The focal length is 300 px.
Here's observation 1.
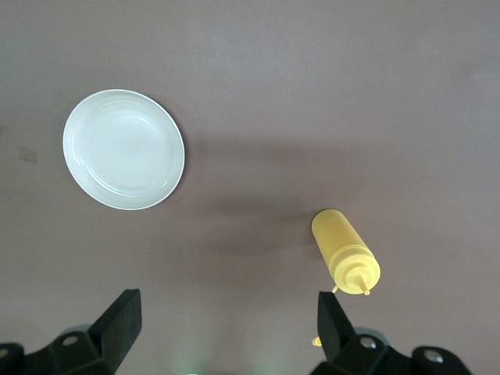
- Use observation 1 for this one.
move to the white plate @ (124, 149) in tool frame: left: 20 centimeters, up: 9 centimeters, forward: 36 centimeters
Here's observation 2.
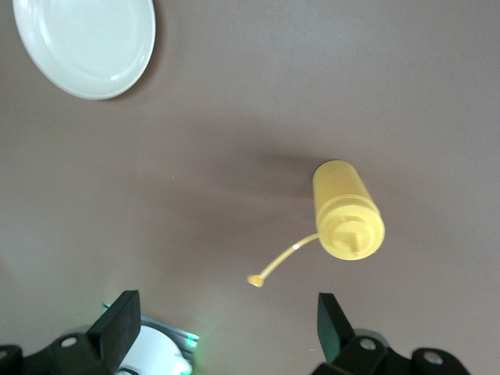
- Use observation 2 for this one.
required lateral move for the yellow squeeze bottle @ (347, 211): right
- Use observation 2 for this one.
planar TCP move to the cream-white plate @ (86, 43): left: 22 centimeters, up: 23 centimeters
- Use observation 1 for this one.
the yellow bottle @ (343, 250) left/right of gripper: right
